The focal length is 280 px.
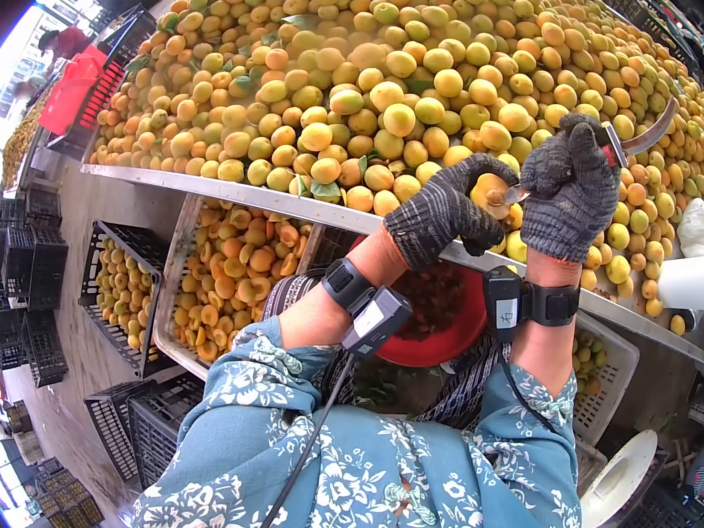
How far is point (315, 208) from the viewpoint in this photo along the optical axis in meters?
0.346

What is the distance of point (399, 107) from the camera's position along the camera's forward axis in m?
0.321

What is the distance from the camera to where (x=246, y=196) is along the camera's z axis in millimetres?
361

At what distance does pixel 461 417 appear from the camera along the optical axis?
1.093 ft

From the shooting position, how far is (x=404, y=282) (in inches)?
26.82

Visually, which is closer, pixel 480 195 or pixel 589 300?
pixel 480 195

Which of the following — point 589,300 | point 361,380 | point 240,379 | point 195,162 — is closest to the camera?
point 240,379

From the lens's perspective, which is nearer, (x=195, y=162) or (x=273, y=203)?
(x=273, y=203)

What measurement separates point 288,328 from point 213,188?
247 millimetres

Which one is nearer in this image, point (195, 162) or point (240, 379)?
point (240, 379)

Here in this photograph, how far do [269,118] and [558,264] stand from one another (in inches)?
16.78

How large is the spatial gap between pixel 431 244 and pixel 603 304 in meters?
0.299

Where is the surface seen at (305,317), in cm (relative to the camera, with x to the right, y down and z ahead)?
(-4.6, 5.3, 27.3)

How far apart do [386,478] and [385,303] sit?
0.492ft

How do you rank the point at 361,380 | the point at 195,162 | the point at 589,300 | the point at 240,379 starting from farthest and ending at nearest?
the point at 361,380, the point at 195,162, the point at 589,300, the point at 240,379

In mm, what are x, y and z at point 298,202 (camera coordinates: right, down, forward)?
(-68, -79, 349)

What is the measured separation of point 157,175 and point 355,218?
365mm

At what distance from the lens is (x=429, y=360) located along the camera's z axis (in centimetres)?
51.9

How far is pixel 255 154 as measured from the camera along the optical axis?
388mm

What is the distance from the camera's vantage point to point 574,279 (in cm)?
18.6

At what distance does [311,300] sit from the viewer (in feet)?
0.917

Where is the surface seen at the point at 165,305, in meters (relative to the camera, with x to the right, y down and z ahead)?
(-0.476, 0.096, 0.594)

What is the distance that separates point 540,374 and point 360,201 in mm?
291
